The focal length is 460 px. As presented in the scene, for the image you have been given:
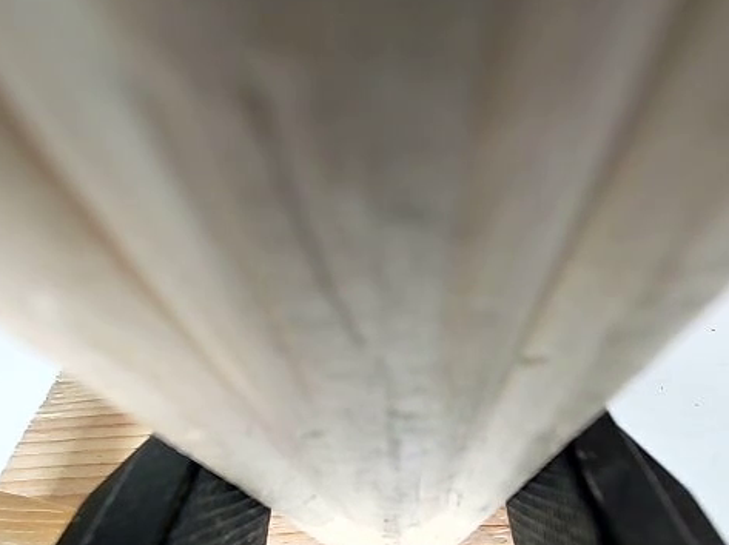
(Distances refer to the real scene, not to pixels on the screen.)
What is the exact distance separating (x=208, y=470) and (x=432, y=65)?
2.22 inches

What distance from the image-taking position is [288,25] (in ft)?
0.106

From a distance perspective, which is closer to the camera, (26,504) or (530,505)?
(530,505)

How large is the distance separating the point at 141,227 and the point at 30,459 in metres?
0.201

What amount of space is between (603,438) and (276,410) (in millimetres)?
45

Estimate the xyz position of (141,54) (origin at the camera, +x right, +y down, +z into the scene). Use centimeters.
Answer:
(-1.5, -1.4, 3.4)

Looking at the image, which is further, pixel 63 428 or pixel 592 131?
pixel 63 428

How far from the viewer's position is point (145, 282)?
0.043 meters

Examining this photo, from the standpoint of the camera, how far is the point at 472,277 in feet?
0.139

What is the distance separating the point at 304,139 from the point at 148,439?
0.171 feet

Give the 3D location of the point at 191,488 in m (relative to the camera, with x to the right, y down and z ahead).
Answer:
(-0.022, 0.028, 0.058)

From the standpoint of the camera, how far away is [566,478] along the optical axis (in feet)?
0.195

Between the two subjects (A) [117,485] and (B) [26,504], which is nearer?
(A) [117,485]

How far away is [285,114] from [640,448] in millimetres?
61

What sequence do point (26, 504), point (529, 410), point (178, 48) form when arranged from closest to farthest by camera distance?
point (178, 48)
point (529, 410)
point (26, 504)

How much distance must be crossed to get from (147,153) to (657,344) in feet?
0.177

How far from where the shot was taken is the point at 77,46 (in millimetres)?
34

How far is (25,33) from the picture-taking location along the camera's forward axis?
33mm

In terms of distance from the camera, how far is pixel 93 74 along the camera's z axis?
0.112ft

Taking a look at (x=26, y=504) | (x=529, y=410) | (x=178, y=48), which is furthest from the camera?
(x=26, y=504)

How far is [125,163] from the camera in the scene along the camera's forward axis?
0.037m

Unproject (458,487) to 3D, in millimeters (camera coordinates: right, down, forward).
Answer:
(14, 32, 67)

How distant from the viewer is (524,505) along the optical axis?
0.236 feet
